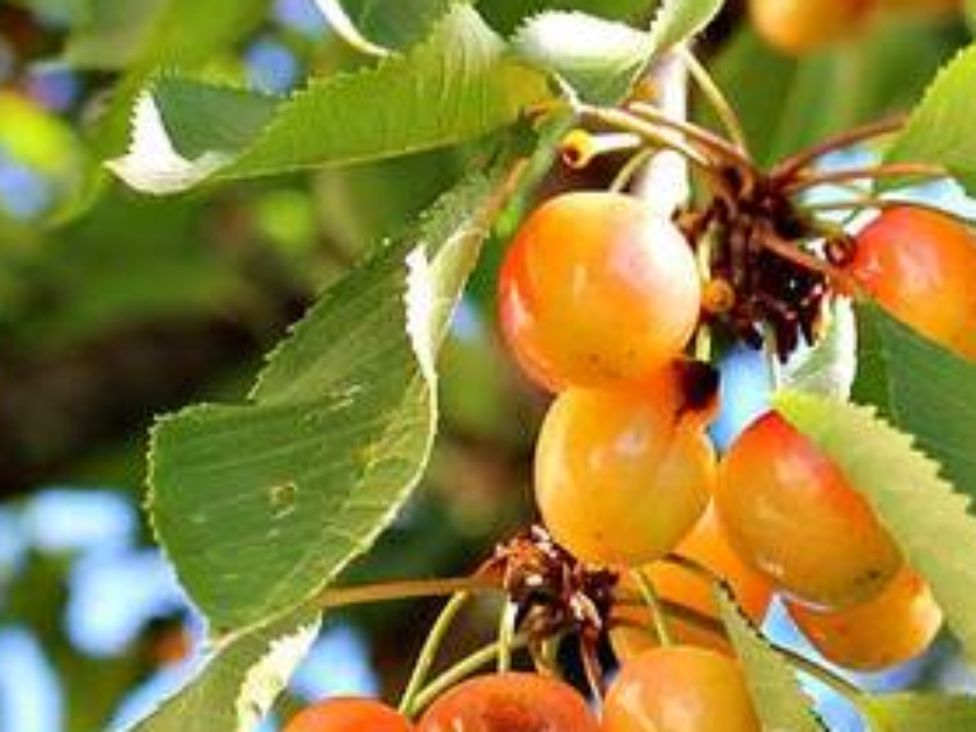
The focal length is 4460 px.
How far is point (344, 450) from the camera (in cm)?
43.5
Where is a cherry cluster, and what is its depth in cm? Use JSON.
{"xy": [634, 562], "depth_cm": 44.9}
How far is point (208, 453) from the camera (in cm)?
43.7
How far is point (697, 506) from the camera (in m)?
0.449
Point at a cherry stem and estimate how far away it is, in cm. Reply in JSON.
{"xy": [400, 593], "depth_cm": 46.6}
